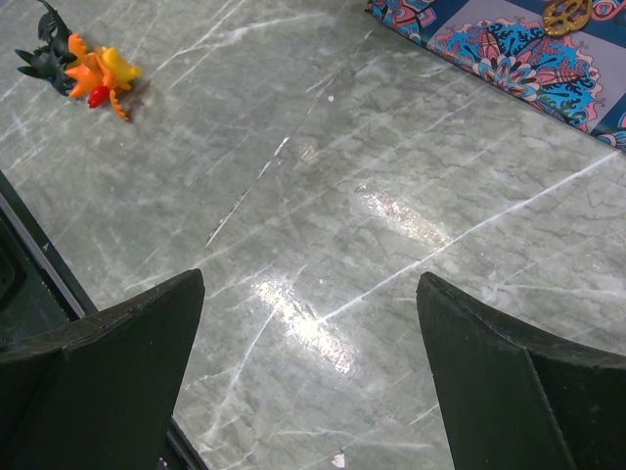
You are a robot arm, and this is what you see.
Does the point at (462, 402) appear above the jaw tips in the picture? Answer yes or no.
no
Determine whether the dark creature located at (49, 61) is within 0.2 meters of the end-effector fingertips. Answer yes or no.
no
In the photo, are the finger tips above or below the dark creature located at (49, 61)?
below
